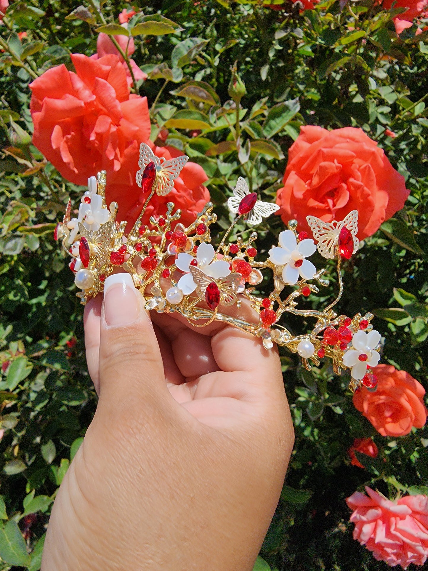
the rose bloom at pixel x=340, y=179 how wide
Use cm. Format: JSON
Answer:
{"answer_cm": 8.1}
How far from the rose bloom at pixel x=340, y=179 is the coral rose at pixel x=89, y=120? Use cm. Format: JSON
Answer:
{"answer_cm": 16.6}
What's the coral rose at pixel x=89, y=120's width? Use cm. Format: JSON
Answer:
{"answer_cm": 8.6}
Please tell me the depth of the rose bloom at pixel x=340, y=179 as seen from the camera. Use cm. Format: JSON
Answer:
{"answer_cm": 38.3}
